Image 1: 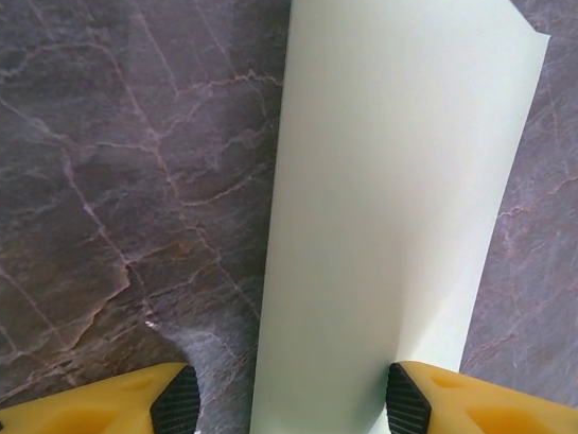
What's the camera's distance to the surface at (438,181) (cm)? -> ~10.4 centimetres.
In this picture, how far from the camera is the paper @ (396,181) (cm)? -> ~9.5 centimetres.
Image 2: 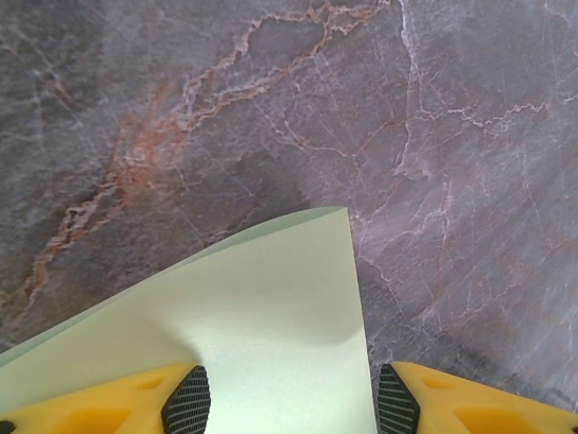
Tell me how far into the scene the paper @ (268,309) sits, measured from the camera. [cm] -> ~9.4 centimetres.
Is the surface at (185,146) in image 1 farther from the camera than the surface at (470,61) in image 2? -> No.
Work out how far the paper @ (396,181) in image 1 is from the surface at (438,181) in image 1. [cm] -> ~1.6 centimetres.
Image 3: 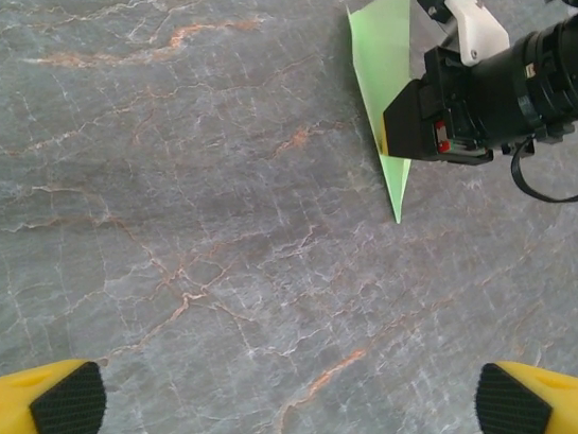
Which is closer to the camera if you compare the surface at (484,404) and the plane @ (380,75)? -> The surface at (484,404).
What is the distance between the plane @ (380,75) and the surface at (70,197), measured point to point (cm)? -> ~26.6 centimetres.
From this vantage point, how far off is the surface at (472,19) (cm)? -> ~28.0 centimetres.
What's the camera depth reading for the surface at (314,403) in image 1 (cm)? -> ~10.0 centimetres.
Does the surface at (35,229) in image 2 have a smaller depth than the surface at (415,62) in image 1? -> Yes.
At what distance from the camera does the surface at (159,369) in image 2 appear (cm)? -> ~8.3 centimetres.
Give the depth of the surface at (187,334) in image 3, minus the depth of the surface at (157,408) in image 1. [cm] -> 17.3 centimetres.
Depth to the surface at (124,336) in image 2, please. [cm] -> ~7.8 centimetres.
